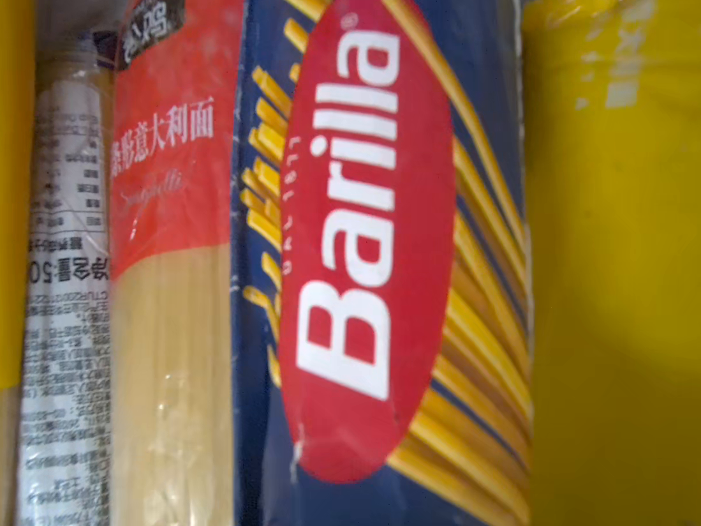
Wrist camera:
- closer: pixel (x=415, y=131) or pixel (x=169, y=253): pixel (x=415, y=131)
- closer: the Barilla pack located at (x=374, y=260) or pixel (x=138, y=167): the Barilla pack located at (x=374, y=260)
- pixel (x=258, y=126) depth value: 89 mm
